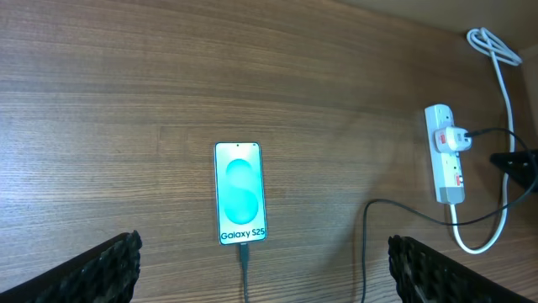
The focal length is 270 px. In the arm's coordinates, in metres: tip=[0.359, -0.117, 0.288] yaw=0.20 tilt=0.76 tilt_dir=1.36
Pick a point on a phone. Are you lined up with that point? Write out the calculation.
Phone: at (241, 223)
Where the gripper would land, going straight down: (189, 222)
Gap right in the picture ≈ 0.071 m
Gap up in the picture ≈ 0.000 m
Picture right, in the arm's axes = (cos(yaw), sin(yaw)) = (cos(0.20), sin(0.20)) = (0.980, 0.199)
Picture up, in the arm's axes = (-sin(yaw), cos(yaw)) = (-0.199, 0.980)
Move = gap right · picture right + gap up · picture up = 0.071 · (0.980, 0.199) + 0.000 · (-0.199, 0.980) = (0.070, 0.014) m
New position = tip + move = (0.359, -0.117) + (0.070, 0.014) = (0.429, -0.103) m
Length of the move = √(0.070² + 0.014²) = 0.071 m
Lined up (within 0.02 m)? 0.071 ≥ 0.02, so no
